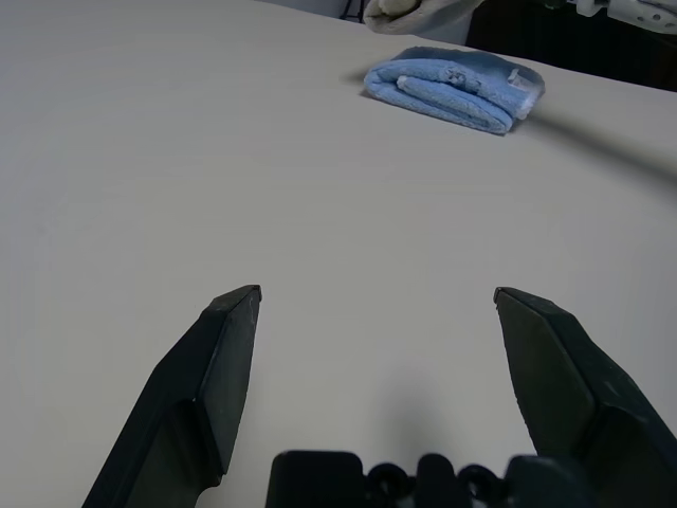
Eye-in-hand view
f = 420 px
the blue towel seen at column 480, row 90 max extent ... 172 millimetres
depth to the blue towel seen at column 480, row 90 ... 449 millimetres
